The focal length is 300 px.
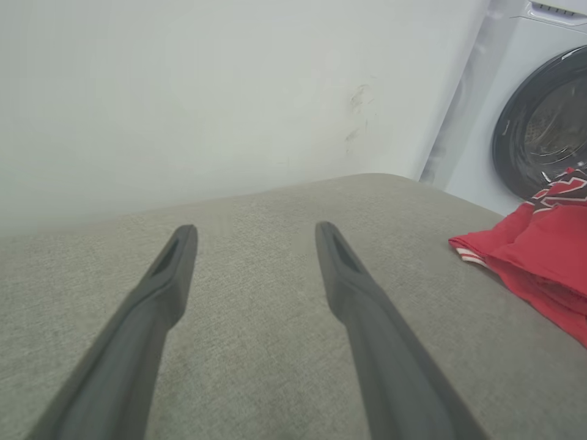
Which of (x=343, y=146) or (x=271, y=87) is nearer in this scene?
(x=271, y=87)

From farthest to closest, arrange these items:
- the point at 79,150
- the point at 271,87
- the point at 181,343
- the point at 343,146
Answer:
the point at 343,146, the point at 271,87, the point at 79,150, the point at 181,343

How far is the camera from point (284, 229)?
12.45 inches

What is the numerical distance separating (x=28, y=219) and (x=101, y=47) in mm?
253

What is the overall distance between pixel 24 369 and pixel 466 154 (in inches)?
43.51

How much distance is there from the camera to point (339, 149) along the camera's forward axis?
761mm

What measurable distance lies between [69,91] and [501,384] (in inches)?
20.34

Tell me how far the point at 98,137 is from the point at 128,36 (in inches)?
5.56

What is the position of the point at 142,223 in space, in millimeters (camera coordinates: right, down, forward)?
(-152, 3, 291)

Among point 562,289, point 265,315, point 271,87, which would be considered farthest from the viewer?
point 271,87

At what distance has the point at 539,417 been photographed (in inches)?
7.16

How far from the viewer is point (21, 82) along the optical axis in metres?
0.313

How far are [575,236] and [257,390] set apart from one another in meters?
0.321

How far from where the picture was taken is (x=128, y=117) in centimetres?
40.9

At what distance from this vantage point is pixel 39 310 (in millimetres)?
174

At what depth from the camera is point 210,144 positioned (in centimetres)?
51.8

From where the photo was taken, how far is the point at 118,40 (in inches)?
14.11

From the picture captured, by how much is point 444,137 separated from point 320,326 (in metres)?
1.011

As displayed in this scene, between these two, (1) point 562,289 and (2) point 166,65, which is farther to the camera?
(2) point 166,65

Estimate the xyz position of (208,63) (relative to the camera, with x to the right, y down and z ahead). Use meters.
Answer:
(-0.132, -0.245, 0.449)

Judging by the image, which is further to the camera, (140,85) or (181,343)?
(140,85)

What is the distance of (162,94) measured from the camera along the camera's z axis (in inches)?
16.73

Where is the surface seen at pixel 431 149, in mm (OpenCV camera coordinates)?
(485, -251, 1079)
